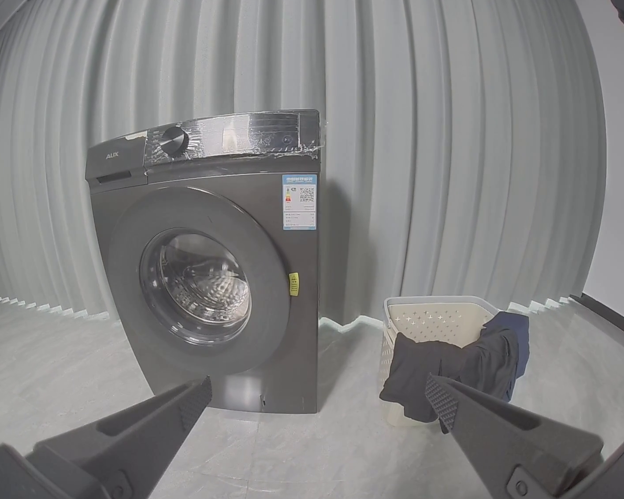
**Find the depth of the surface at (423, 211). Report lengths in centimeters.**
102.1 cm

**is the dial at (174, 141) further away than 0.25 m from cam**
yep

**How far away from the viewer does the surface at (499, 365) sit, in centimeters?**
42.8 cm

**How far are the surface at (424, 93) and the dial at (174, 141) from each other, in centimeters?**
105.6 cm

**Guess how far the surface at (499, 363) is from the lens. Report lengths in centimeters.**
42.9 cm

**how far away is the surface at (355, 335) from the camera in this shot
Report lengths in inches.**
42.0 in

